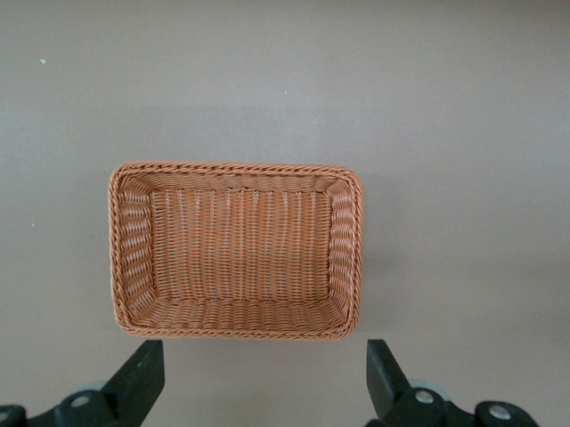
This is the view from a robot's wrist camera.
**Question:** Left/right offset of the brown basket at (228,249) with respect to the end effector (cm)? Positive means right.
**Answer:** -8.0

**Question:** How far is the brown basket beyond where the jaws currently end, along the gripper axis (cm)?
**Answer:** 36.0

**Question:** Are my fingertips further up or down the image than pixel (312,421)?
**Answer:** up

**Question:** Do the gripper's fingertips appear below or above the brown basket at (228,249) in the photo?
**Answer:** below

